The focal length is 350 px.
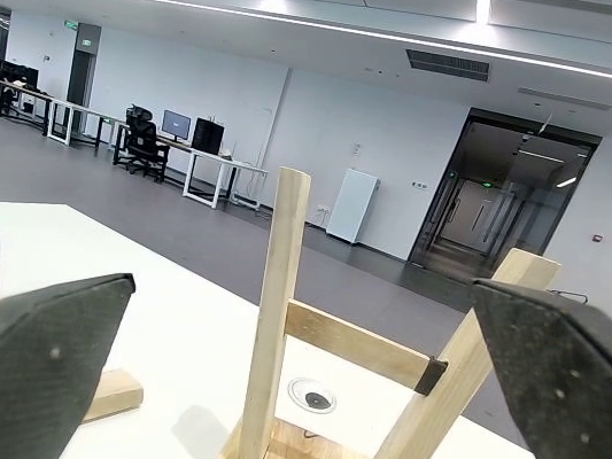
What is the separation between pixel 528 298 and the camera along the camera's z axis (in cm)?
6.9

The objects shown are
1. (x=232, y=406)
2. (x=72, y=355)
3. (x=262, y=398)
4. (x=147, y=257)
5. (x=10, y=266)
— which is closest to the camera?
(x=72, y=355)

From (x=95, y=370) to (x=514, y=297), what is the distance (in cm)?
9.2

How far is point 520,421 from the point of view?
69 millimetres

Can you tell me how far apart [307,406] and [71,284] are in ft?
1.124

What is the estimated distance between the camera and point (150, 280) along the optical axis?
21.28 inches

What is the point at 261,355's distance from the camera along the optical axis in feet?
0.775

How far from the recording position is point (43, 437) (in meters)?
0.057

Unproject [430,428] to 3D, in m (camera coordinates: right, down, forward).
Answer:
(0.082, 0.132, 0.220)

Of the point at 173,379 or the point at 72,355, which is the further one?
the point at 173,379

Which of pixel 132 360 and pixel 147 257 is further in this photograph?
pixel 147 257

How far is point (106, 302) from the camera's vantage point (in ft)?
0.256

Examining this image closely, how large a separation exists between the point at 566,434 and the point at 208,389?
13.33 inches

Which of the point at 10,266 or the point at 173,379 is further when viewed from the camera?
the point at 10,266

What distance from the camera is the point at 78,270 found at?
0.500 meters

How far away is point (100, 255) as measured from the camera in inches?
22.69

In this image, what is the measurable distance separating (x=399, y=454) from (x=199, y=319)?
0.324 m

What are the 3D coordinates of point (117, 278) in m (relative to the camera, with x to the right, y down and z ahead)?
(-0.046, 0.012, 0.084)

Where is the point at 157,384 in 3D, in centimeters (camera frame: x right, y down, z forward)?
(-14.2, 14.9, 32.0)

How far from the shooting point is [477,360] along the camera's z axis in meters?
0.217

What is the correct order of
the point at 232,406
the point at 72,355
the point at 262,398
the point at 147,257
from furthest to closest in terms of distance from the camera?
the point at 147,257, the point at 232,406, the point at 262,398, the point at 72,355

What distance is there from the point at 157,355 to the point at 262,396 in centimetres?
18.3

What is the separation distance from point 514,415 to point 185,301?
49.7 centimetres
